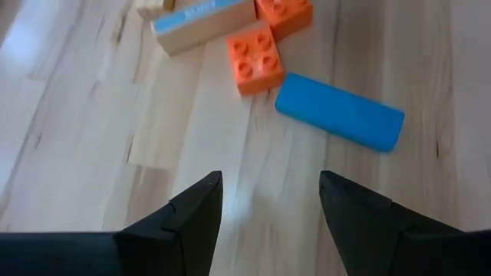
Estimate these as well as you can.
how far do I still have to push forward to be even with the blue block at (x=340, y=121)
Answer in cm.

4.9

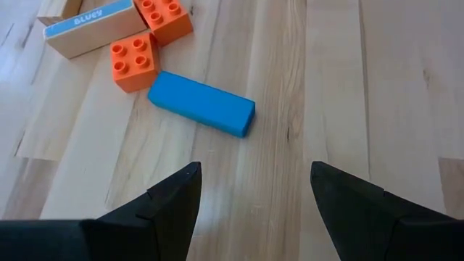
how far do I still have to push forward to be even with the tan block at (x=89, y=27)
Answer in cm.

10.6

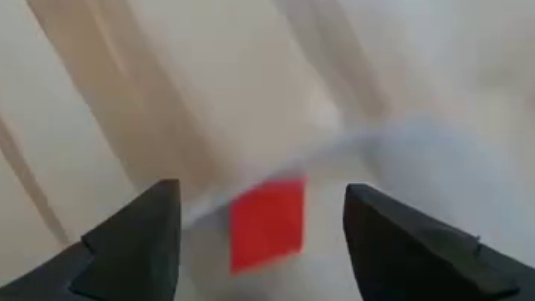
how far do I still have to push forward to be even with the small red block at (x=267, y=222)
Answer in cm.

8.0

